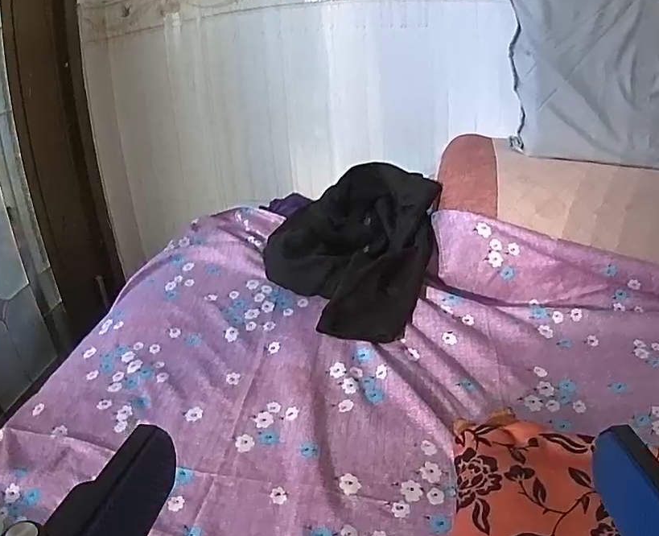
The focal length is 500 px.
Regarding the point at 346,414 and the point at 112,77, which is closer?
the point at 346,414

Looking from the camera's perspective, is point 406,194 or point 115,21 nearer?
point 406,194

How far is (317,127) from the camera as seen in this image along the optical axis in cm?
107.1

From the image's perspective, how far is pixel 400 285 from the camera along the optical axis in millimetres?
758

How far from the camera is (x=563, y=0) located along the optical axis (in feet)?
2.42

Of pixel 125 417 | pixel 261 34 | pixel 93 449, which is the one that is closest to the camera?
pixel 93 449

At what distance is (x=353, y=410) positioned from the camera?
1.859ft

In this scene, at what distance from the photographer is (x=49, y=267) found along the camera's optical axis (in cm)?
102.5

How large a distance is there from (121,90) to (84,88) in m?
0.12

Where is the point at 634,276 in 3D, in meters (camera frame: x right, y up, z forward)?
(0.490, -0.010, 0.690)

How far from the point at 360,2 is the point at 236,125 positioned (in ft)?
1.31

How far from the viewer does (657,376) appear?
1.839 feet

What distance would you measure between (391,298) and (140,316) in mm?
412

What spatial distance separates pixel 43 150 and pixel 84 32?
314 mm

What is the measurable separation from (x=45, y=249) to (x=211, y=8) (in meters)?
0.66

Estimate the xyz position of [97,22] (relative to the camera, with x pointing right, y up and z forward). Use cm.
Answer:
(-59.9, 61.9, 104.2)

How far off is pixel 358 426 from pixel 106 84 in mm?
1074

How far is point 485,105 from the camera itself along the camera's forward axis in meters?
0.95

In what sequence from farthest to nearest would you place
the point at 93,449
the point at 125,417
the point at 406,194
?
the point at 406,194 > the point at 125,417 > the point at 93,449

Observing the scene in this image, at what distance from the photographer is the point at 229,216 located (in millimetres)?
1032

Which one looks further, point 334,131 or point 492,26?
point 334,131

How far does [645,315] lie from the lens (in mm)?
653

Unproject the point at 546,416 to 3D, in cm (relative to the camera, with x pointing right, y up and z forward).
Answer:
(25.6, -17.7, 52.9)
